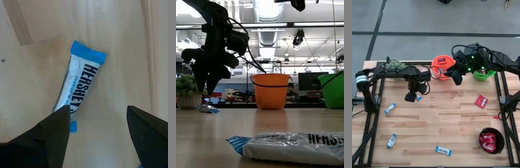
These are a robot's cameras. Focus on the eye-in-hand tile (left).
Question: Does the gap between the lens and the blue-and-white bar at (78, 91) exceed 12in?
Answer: No

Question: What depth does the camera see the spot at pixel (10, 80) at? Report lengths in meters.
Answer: 0.146m

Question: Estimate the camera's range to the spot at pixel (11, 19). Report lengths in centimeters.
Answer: 12.8cm

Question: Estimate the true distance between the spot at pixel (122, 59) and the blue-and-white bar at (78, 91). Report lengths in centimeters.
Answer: 5.7cm

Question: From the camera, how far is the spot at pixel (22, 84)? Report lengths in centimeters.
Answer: 14.9cm

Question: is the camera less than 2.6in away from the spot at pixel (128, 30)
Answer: No

